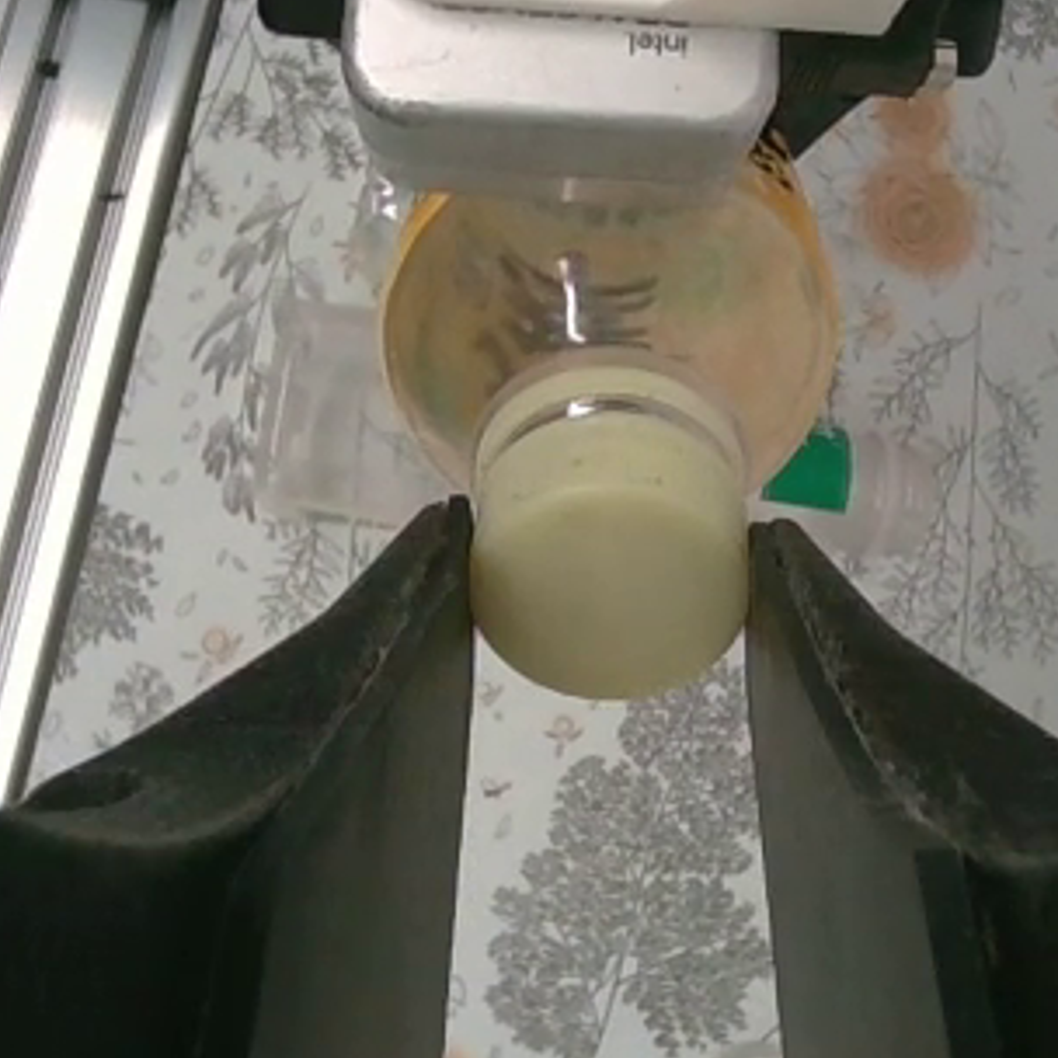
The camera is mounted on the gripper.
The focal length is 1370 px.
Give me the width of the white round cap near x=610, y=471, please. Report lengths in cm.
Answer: 2.8
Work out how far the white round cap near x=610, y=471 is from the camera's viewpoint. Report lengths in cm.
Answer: 13.6
